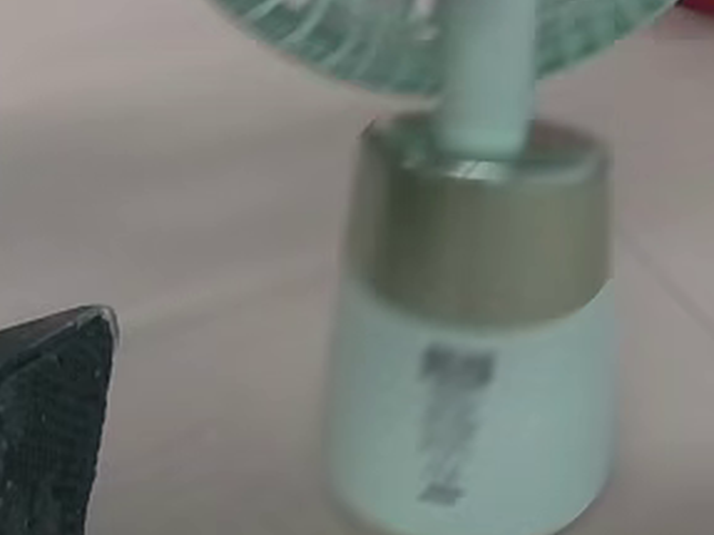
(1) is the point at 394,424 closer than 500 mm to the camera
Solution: Yes.
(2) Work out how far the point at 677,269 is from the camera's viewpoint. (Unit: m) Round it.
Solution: About 0.34 m.
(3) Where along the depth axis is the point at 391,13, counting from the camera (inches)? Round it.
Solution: About 8 in.
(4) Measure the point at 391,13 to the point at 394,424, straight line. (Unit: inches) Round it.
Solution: About 4 in.
